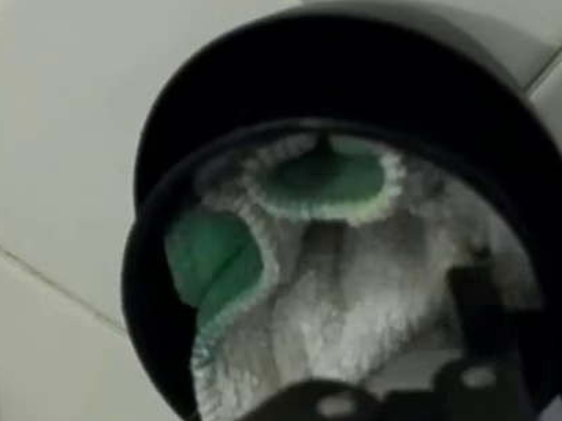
Question: Determine whether the surface at x=52, y=382 or the surface at x=253, y=326 is closer to the camera.
(a) the surface at x=253, y=326
(b) the surface at x=52, y=382
Answer: a

Question: How far from the surface at x=253, y=326 is the surface at x=52, y=382?
(a) 0.138 meters
(b) 0.259 meters
Answer: a

Question: What's the additional depth of the surface at x=179, y=17 compared with the surface at x=215, y=287?
(a) 0.135 meters
(b) 0.082 meters
(c) 0.049 meters
Answer: c

Question: How much distance separates the camera from the surface at x=38, y=28?
(a) 0.412 meters
(b) 0.241 meters
(c) 0.141 meters
(d) 0.705 meters
Answer: b

Question: Give the 3D distance separating the surface at x=215, y=287 and the surface at x=38, y=28.
(a) 0.169 meters
(b) 0.053 meters
(c) 0.302 meters
(d) 0.094 meters
Answer: d

